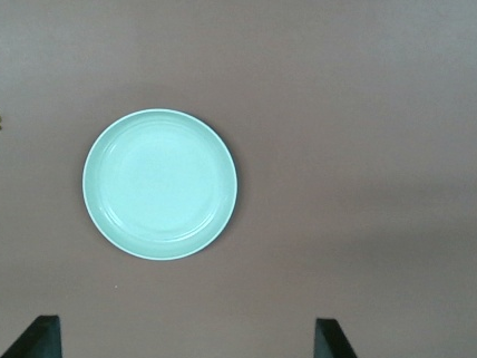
| the blue plate - width | 199 mm. |
| depth of the blue plate | 569 mm. |
